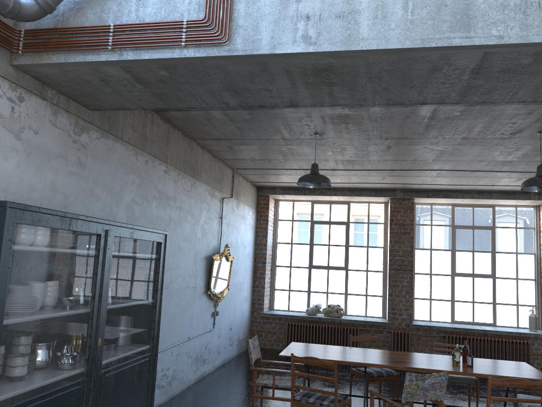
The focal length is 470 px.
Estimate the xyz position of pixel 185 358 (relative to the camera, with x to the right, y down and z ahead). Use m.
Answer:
(-1.33, 2.42, 7.33)

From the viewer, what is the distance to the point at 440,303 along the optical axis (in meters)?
11.3

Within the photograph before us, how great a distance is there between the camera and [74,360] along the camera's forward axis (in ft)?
11.9

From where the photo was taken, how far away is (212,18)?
332 centimetres

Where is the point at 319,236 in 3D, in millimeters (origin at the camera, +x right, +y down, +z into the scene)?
(1249, 853, 12109)

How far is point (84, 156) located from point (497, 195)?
9.12m

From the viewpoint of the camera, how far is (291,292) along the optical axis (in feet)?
39.5

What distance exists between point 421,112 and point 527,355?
7112 mm

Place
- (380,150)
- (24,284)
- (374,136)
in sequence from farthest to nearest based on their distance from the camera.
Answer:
(380,150) > (374,136) > (24,284)

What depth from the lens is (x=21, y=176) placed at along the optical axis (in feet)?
12.5

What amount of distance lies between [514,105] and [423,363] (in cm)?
320

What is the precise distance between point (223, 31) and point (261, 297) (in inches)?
348

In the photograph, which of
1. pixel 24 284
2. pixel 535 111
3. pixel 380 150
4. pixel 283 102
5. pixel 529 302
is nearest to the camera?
pixel 24 284

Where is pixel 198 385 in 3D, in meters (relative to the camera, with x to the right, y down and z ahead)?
(-1.18, 2.94, 7.60)

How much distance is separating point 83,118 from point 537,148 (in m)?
6.21

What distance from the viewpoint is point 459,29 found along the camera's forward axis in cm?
298

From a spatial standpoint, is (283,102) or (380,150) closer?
(283,102)

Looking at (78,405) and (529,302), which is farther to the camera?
(529,302)

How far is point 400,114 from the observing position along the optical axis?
226 inches

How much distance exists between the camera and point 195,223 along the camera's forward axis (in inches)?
299

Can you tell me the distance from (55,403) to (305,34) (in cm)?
314

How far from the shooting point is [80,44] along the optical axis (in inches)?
138

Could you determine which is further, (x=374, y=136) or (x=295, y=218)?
(x=295, y=218)
